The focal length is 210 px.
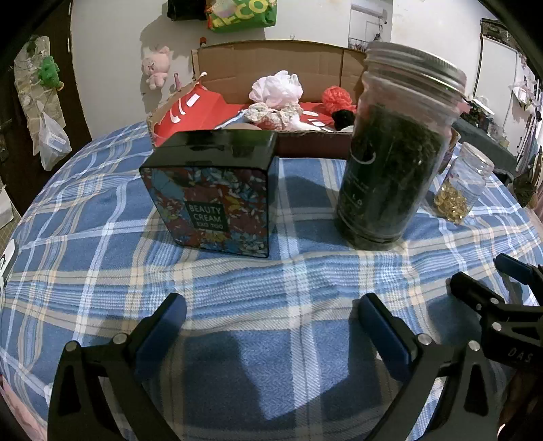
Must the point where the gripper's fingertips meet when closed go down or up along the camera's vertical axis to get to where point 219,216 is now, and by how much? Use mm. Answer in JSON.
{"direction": "up", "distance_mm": 44}

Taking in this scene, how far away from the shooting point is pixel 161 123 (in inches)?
6.20

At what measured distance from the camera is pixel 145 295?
106 mm

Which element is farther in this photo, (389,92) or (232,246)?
(232,246)

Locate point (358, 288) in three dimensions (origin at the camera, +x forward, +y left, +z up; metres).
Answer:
(0.108, -0.049, -0.030)

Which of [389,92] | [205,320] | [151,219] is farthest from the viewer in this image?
[151,219]

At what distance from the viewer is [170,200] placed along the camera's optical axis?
0.10 metres

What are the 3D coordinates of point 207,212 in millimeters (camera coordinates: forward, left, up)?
(101, 32, 12)

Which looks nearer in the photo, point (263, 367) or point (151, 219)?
point (263, 367)

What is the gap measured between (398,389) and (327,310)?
0.06 metres

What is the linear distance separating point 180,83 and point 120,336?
4.280 ft

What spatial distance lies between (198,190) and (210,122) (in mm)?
219

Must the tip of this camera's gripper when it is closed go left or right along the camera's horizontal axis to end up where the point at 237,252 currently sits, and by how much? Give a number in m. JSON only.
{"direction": "left", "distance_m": 0.021}

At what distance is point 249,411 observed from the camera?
0.07 meters

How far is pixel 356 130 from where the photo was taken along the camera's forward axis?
0.10 metres

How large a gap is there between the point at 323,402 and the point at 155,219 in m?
0.17

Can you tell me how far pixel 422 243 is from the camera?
0.441 ft

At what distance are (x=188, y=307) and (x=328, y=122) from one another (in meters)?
0.31

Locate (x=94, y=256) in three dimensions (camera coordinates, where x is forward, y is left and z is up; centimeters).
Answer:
(12.2, 14.3, -1.7)

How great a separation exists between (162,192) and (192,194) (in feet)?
0.06

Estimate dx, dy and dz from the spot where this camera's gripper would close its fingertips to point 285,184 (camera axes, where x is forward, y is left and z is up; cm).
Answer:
(3.9, -1.1, 7.7)

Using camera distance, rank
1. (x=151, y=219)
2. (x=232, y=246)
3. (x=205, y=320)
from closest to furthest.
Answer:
(x=205, y=320), (x=232, y=246), (x=151, y=219)

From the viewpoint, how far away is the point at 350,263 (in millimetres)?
118

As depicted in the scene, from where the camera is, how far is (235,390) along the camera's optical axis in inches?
3.03

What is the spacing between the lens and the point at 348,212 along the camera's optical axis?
128 mm

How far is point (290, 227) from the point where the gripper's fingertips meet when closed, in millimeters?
45
